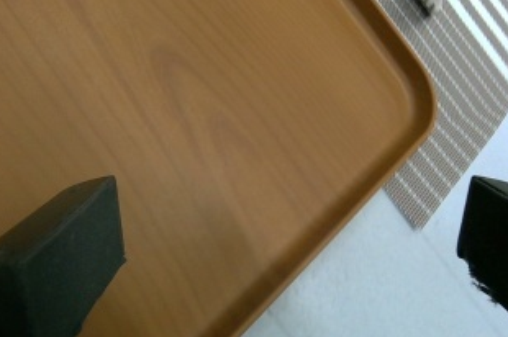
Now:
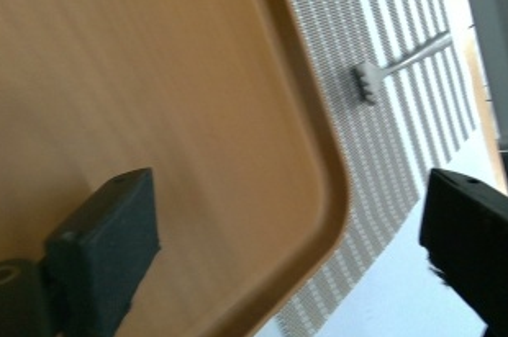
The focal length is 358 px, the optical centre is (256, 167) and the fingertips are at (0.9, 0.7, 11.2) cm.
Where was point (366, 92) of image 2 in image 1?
[428, 8]
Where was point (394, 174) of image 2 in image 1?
[479, 75]
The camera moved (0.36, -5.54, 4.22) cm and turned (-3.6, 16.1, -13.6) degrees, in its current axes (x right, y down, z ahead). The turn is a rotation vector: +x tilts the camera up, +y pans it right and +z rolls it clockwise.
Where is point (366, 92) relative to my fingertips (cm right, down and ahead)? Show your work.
Match in image 1: (428, 8)
Lens distortion: small
Corrected for the turn = (428, 8) rotated by (3.6, -16.1, 13.6) degrees = (351, 29)
Disparity in y = 29 − 92 = -63 px
Pixels from centre = 29 − 167 = -138 px
Depth = (focal length × move down − pixels from centre × move ahead) ÷ disparity = (358 × (-5.54) − (-138) × 4.22) ÷ (-63) = (-1983.32 − (-582.36)) ÷ (-63) = -1400.96 ÷ (-63) = 22.2 cm
Right of the camera = (x − centre x) × depth ÷ focal length = (366 − 256) × 22.2 ÷ 358 = 6.8 cm
Down from the camera = (y − centre y) × depth ÷ focal length = (92 − 167) × 22.2 ÷ 358 = -4.7 cm
From the fingertips = (right, down, depth) − fingertips = (6.8, -4.7, 22.2) − (0.9, 0.7, 11.2) = (5.9, -5.4, 11.0) cm
Between the fingers? no
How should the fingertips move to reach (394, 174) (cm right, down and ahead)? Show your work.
Match in image 1: (479, 75)
Lens distortion: small
Corrected for the turn = (479, 75) rotated by (3.6, -16.1, 13.6) degrees = (375, 102)
Disparity in y = 102 − 174 = -72 px
Pixels from centre = 102 − 167 = -65 px
Depth = (focal length × move down − pixels from centre × move ahead) ÷ disparity = (358 × (-5.54) − (-65) × 4.22) ÷ (-72) = (-1983.32 − (-274.3)) ÷ (-72) = -1709.02 ÷ (-72) = 23.7 cm
Right of the camera = (x − centre x) × depth ÷ focal length = (394 − 256) × 23.7 ÷ 358 = 9.1 cm
Down from the camera = (y − centre y) × depth ÷ focal length = (174 − 167) × 23.7 ÷ 358 = 0.5 cm
From the fingertips = (right, down, depth) − fingertips = (9.1, 0.5, 23.7) − (0.9, 0.7, 11.2) = (8.2, -0.2, 12.5) cm
Between the fingers? no
